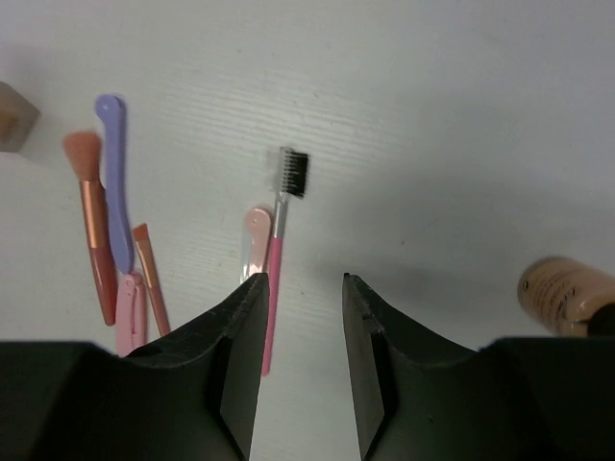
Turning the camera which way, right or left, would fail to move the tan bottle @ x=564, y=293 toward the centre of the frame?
Left.
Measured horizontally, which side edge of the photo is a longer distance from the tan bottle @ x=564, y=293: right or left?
Left.
